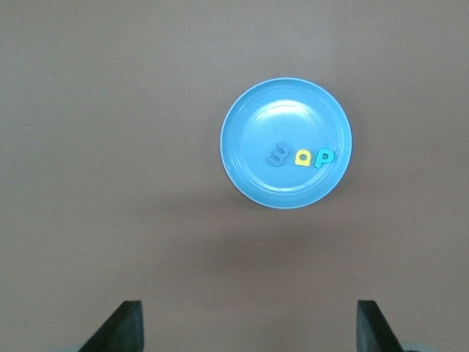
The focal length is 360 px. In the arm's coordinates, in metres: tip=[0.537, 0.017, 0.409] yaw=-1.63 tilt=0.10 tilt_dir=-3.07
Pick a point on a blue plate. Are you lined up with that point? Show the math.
Blue plate: pixel (286, 136)
Going straight down, the gripper lands at: (263, 161)
Error right in the image ~ 0.036 m
Error up in the image ~ 0.037 m
Image right, in the arm's axes = (cos(yaw), sin(yaw)) = (cos(-1.63), sin(-1.63)) = (-0.059, -0.998)
Image up, in the arm's axes = (-sin(yaw), cos(yaw)) = (0.998, -0.059)
Move = error right * image right + error up * image up = 0.036 * (-0.059, -0.998) + 0.037 * (0.998, -0.059) = (0.035, -0.038) m
Goal = tip + move = (0.537, 0.017) + (0.035, -0.038) = (0.572, -0.021) m
Length of the move = sqrt(0.035**2 + (-0.038)**2) = 0.052 m
Lined up (within 0.02 m)? 0.052 >= 0.02, so no
